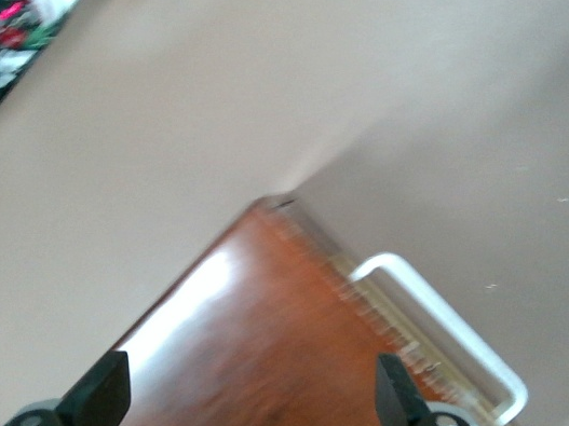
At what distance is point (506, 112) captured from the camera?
0.457m

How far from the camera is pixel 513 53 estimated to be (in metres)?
0.452

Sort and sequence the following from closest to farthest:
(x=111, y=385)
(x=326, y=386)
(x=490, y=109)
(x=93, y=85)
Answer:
1. (x=111, y=385)
2. (x=326, y=386)
3. (x=490, y=109)
4. (x=93, y=85)

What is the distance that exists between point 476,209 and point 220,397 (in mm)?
340

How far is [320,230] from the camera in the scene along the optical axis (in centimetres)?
49.1

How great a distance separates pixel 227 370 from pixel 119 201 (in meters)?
0.308

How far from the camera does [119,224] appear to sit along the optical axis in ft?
1.712

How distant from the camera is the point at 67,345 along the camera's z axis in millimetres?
544

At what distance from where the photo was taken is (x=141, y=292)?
525mm

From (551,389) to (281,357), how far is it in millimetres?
367

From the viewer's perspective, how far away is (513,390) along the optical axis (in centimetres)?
46.8

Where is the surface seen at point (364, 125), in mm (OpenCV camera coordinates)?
(91, -99, 478)

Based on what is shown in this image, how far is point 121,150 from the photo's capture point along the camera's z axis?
0.514m

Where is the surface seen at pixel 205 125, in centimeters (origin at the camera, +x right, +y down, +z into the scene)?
(-9.4, -10.4, 49.9)

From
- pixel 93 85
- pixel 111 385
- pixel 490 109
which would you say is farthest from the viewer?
pixel 93 85

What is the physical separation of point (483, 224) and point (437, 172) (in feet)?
0.255

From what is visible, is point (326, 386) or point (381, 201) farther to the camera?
point (381, 201)

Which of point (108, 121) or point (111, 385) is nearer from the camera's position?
point (111, 385)

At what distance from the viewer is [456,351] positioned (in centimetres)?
47.8

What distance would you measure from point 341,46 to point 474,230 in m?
0.255

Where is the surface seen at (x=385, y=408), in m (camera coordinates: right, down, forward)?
(0.033, 0.064, 0.136)

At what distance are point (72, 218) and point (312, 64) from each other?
35.4 cm

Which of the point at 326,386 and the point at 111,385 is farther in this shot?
the point at 326,386
